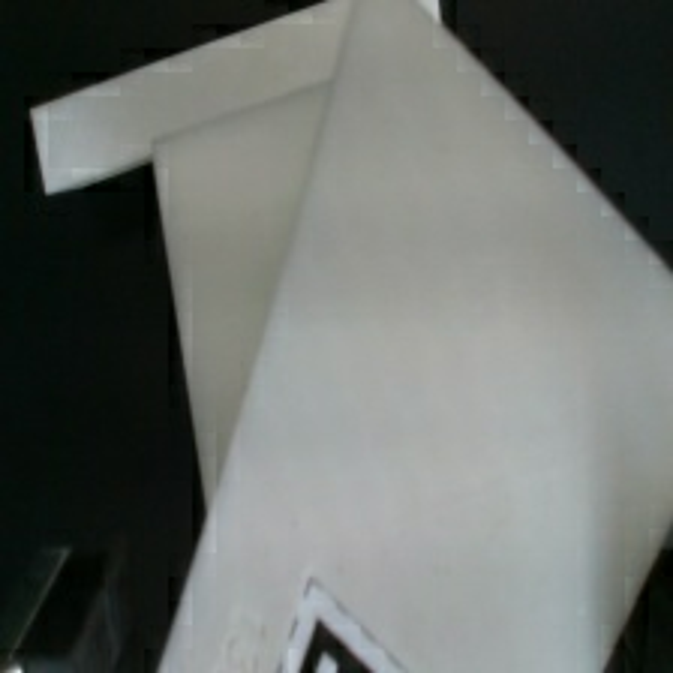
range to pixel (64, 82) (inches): 8.8
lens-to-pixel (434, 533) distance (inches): 2.7
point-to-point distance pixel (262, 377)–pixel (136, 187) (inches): 7.4
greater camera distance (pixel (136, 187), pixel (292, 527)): pixel (136, 187)
